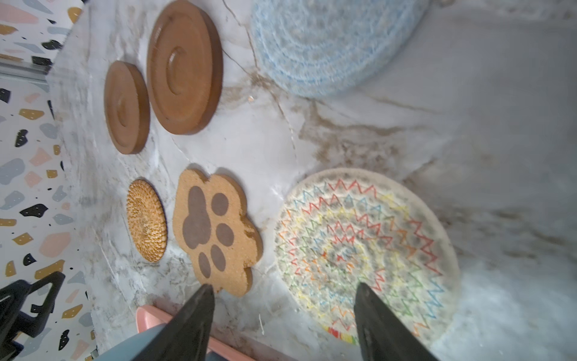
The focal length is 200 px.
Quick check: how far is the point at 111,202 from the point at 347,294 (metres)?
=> 0.405
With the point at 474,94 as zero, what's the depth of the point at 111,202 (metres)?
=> 0.260
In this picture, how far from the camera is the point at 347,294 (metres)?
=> 0.127
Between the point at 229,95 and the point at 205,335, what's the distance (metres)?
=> 0.152
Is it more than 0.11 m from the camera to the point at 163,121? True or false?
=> True.
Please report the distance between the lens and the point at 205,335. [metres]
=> 0.086
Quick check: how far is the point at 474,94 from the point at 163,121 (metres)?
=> 0.242
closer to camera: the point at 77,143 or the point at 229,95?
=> point at 229,95
